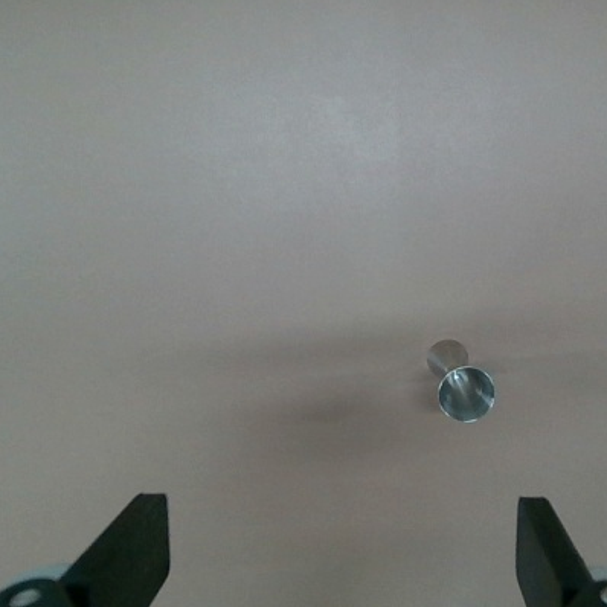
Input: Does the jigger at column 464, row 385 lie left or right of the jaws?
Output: Right, that's it.
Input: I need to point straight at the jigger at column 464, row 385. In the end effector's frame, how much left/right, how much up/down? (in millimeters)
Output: It's 78 mm right and 53 mm down.
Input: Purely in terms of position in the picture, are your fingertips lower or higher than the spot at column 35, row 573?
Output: The fingertips are higher in the picture.
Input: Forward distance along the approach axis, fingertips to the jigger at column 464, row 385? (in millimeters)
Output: 333 mm or so.
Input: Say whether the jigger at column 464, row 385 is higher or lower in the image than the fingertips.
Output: The jigger at column 464, row 385 is higher in the image.
